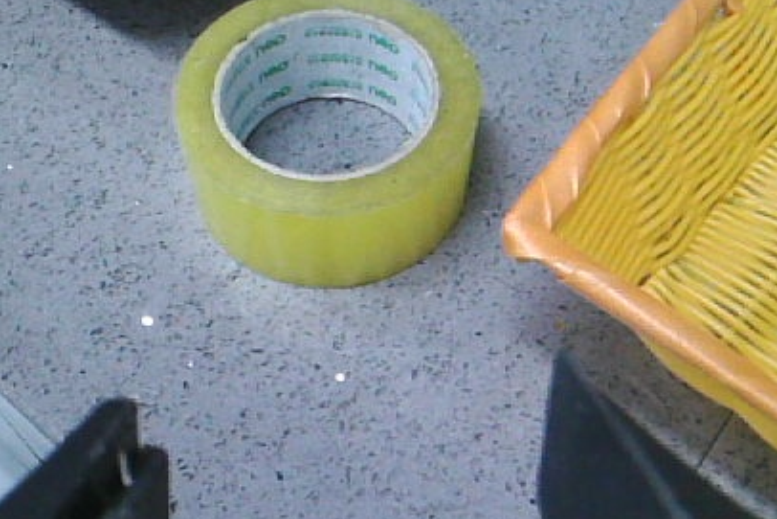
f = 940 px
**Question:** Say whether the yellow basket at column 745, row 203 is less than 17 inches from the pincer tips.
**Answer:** yes

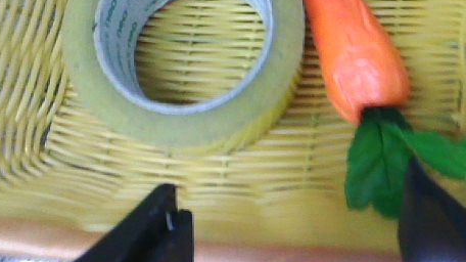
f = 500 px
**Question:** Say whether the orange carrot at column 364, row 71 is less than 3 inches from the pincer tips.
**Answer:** no

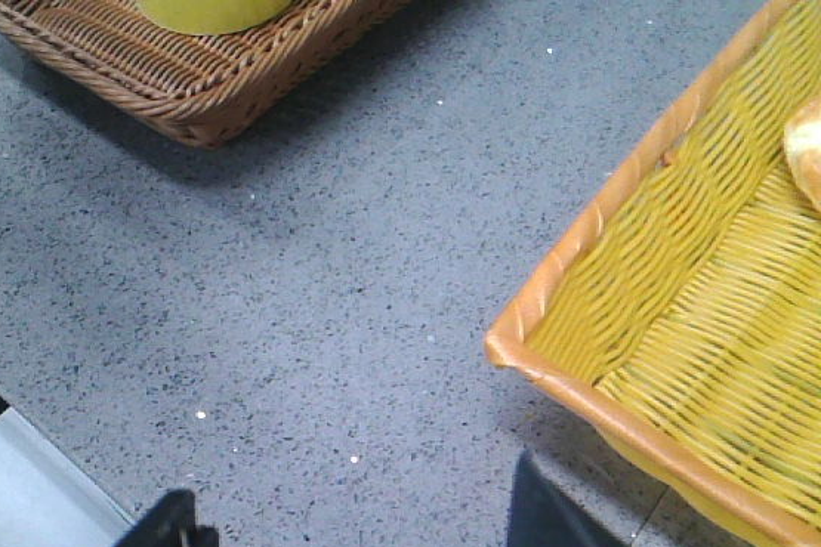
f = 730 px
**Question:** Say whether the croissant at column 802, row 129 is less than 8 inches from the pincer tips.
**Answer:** no

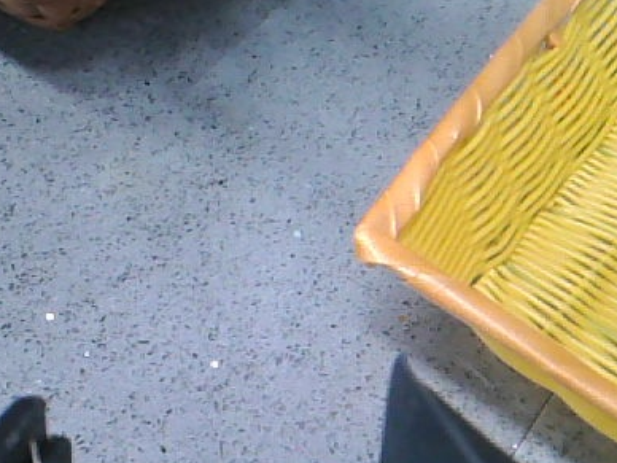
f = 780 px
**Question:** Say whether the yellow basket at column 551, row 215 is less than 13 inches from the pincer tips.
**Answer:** yes

